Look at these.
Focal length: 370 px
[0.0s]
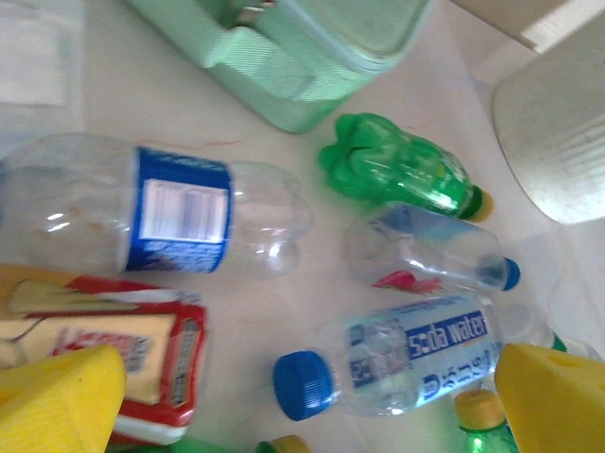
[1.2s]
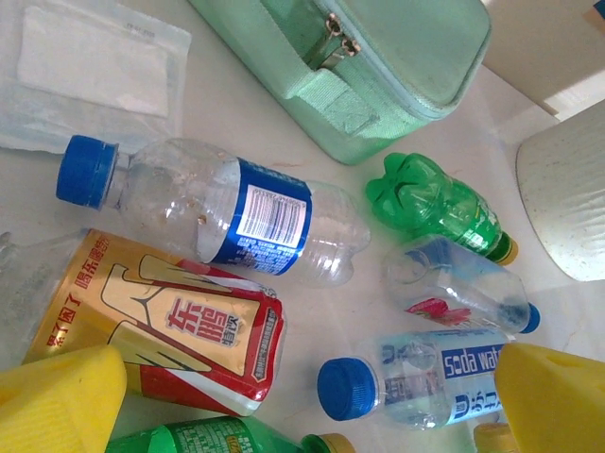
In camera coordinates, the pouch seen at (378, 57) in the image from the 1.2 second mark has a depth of 0.223 m.
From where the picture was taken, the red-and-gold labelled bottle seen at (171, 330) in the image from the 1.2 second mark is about 0.139 m away.
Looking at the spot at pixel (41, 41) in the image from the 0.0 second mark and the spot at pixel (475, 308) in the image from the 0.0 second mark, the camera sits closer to the spot at pixel (41, 41) in the image from the 0.0 second mark.
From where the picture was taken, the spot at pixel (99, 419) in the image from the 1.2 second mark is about 0.085 m away.
